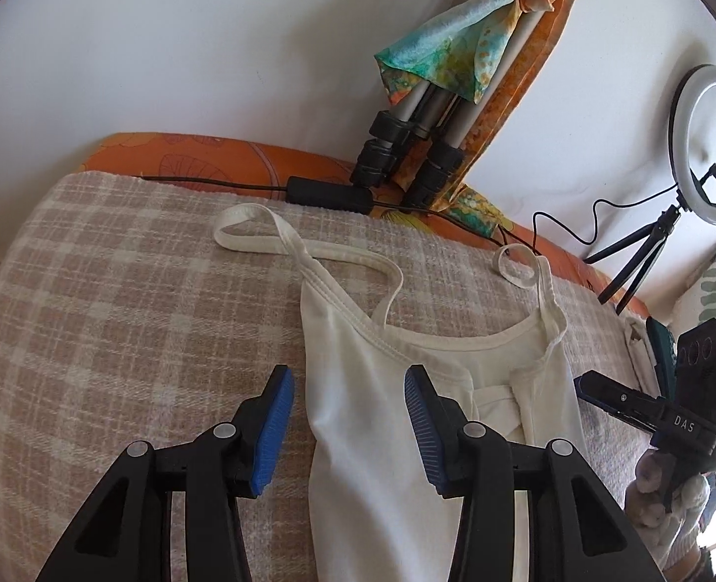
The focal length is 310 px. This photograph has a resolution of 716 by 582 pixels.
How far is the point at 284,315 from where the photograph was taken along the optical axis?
159mm

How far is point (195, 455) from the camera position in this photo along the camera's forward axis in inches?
2.44

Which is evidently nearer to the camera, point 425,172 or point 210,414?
point 210,414

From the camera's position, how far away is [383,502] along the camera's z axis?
10.7 centimetres

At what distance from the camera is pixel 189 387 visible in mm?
119

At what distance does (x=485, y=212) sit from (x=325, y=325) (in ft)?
0.82

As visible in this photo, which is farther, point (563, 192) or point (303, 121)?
point (563, 192)

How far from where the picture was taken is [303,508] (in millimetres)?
107

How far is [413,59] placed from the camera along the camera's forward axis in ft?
0.46

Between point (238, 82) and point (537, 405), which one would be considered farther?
point (238, 82)

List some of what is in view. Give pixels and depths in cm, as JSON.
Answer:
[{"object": "checked bed", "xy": [108, 336], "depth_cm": 11.3}]

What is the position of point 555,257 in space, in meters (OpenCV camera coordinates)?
(0.272, -0.047, 0.354)

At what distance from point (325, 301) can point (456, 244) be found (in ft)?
0.52

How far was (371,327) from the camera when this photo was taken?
15.0 cm

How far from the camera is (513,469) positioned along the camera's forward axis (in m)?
0.06

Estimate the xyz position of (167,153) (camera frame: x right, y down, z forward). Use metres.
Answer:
(-0.162, -0.119, 0.205)

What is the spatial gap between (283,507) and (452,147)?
251 millimetres

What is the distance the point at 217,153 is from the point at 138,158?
74 mm
